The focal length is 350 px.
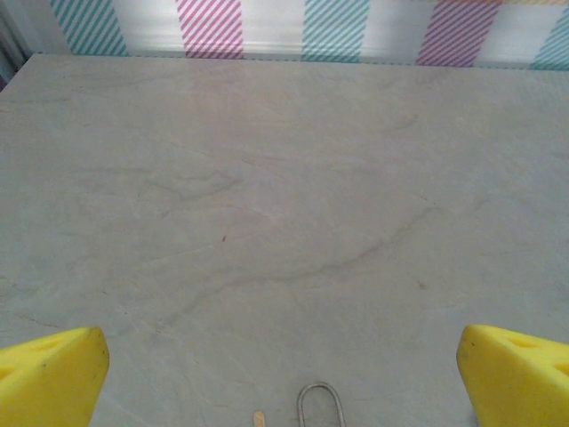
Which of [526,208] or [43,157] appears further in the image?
[43,157]

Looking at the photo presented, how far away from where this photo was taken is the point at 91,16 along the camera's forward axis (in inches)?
19.12

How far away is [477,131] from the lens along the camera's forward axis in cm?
42.4

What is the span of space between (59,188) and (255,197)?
20.2cm

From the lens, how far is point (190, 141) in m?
0.401

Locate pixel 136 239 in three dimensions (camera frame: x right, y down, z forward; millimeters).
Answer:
(-131, 23, 320)

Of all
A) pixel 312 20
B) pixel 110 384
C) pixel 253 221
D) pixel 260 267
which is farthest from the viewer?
pixel 312 20

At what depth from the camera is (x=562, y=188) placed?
1.216 feet

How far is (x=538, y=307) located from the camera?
0.948 ft

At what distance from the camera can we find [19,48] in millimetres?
512

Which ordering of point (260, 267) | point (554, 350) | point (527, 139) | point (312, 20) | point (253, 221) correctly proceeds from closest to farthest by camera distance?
1. point (554, 350)
2. point (260, 267)
3. point (253, 221)
4. point (527, 139)
5. point (312, 20)

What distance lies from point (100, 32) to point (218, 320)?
1.529 feet

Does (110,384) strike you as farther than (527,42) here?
No

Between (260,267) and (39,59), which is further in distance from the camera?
(39,59)

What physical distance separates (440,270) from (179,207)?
0.821ft

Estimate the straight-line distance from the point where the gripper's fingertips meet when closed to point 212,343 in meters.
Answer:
0.192

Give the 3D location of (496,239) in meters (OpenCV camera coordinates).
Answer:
(0.206, 0.024, 0.329)

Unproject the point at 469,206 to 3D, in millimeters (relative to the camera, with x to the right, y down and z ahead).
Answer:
(193, -8, 352)

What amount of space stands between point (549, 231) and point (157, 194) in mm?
388

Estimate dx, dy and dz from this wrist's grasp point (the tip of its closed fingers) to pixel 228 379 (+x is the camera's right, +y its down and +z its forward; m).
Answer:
(-0.037, 0.084, 0.158)

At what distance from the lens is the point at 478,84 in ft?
1.596

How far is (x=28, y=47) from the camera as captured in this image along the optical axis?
521 mm

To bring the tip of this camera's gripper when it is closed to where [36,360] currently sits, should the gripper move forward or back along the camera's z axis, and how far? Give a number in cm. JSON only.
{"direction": "back", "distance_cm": 2.1}

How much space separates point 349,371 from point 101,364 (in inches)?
8.12

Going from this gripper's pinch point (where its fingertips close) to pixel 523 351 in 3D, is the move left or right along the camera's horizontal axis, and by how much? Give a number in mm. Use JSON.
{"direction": "right", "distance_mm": 52}

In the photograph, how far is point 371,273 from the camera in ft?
1.000

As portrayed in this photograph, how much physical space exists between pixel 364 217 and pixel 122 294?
228mm
